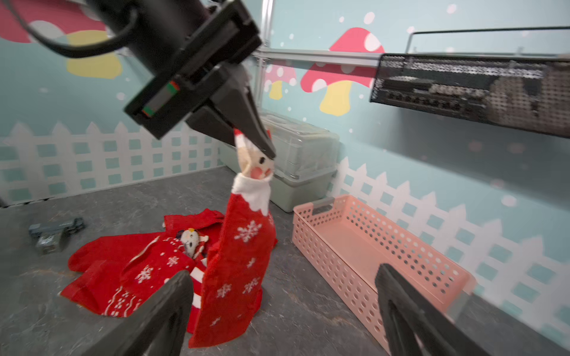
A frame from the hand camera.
How deep is the soft red snowflake sock at pixel column 241, row 261 relative to the fingertips, in the gripper's pointing direction? (in cm) No need to be exact. Spell it out.
five centimetres
The soft red snowflake sock at pixel column 241, row 261 — left of the gripper or not? Return a boolean.
true
